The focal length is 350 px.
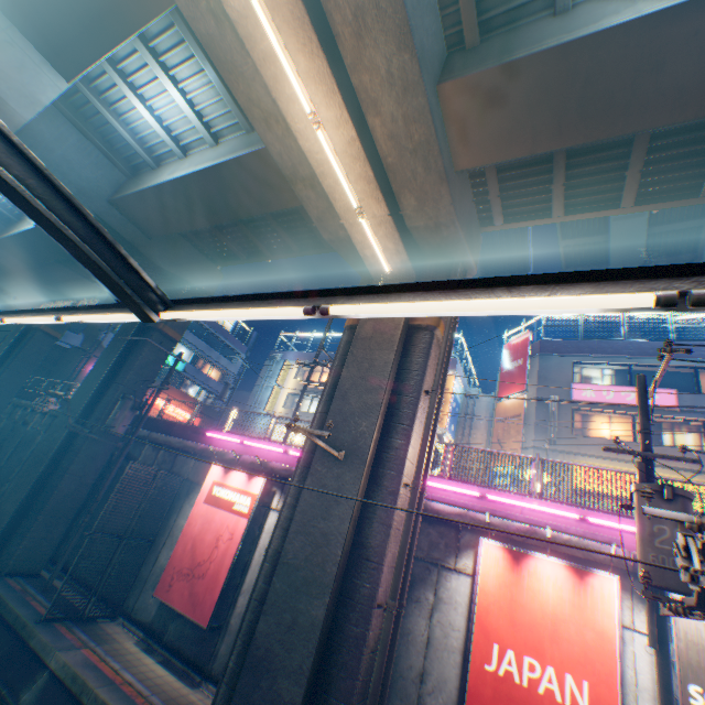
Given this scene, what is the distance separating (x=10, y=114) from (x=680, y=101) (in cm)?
1574

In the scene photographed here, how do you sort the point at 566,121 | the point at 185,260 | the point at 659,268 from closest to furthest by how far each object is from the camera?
the point at 659,268 < the point at 566,121 < the point at 185,260

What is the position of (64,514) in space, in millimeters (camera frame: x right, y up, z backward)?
(-11702, -6601, -14320)

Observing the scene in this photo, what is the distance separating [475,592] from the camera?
8.08 metres

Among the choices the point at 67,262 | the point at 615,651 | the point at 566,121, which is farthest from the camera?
the point at 67,262

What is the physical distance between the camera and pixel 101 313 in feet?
16.2

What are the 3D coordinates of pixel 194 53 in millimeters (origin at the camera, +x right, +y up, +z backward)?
(-4421, 8365, -9859)

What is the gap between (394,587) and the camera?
764cm

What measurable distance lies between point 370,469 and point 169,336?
543 inches

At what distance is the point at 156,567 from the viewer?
42.0 feet

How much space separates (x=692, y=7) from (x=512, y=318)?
3861 centimetres

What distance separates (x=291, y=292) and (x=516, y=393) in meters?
22.2

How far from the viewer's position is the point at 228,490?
12.4 m

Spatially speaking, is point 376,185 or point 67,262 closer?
point 376,185

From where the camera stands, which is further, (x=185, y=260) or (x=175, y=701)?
(x=185, y=260)

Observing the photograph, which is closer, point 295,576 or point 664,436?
point 295,576

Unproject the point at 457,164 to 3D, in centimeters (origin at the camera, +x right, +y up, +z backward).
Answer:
(274, 490, -919)

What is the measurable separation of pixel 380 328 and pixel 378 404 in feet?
8.19

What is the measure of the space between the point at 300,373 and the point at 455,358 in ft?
49.3

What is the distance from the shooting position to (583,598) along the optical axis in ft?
23.8

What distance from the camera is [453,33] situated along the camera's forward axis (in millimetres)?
8094

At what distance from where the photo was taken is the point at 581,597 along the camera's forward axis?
729 centimetres

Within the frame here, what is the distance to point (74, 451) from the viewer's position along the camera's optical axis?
581 inches
